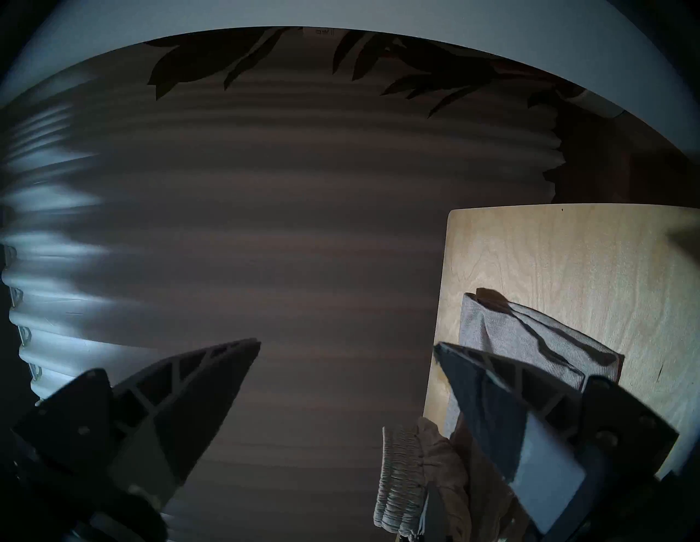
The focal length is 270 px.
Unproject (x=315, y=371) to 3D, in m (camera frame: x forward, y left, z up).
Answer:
(1.091, 0.127, -0.429)

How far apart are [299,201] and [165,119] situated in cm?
59.1

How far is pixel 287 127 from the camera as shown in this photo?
89.9cm

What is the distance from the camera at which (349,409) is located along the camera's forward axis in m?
1.140

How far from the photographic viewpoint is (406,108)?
90.7 centimetres

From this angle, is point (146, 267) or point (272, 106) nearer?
point (272, 106)

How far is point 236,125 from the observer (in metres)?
0.887

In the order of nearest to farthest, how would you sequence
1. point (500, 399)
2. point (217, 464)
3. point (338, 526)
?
1. point (500, 399)
2. point (217, 464)
3. point (338, 526)

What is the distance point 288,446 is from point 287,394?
0.302 meters

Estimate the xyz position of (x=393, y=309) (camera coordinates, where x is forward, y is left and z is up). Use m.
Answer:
(1.057, -0.191, -0.164)

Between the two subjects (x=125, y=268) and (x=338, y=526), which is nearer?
(x=125, y=268)

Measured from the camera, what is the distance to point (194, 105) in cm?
86.2

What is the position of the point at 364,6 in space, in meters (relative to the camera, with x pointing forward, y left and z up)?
(0.266, -0.022, 0.315)

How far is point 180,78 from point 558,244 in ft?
3.209

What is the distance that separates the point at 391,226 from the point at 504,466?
958 mm

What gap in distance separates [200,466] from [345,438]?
77.2 centimetres

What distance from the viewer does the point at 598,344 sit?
19.3 cm

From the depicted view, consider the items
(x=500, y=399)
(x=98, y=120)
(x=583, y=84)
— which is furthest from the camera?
(x=98, y=120)

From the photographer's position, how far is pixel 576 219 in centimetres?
22.6

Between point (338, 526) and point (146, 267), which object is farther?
point (338, 526)

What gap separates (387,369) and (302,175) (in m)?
0.849

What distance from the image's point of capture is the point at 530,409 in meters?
0.058

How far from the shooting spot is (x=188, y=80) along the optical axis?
26.63 inches
